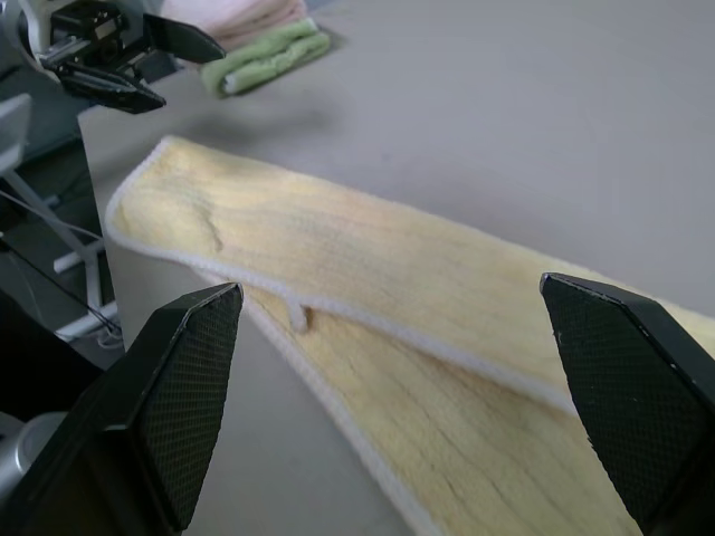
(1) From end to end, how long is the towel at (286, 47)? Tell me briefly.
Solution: Measured end to end, the towel at (286, 47) is approximately 16.0 centimetres.
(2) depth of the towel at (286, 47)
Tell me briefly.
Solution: Relative to the camera, the towel at (286, 47) sits at a depth of 52.6 centimetres.
